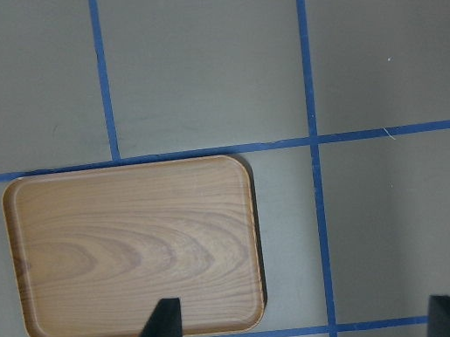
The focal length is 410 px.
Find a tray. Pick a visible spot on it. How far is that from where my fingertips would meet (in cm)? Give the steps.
Where the fingertips would meet: at (302, 307), depth ~ 16.0 cm
Tray: at (107, 241), depth ~ 53.6 cm
Forward = object depth - fingertip depth = 53.6 - 16.0 = 37.6 cm
Right of the fingertips ~ -22.8 cm
Down from the fingertips ~ 4.7 cm
Straight-line distance = sqrt(forward**2 + right**2 + down**2) = sqrt(37.6**2 + (-22.8)**2 + 4.7**2) = 44.2 cm
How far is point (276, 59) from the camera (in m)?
0.508
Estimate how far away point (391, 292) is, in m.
0.518
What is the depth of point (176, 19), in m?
0.512
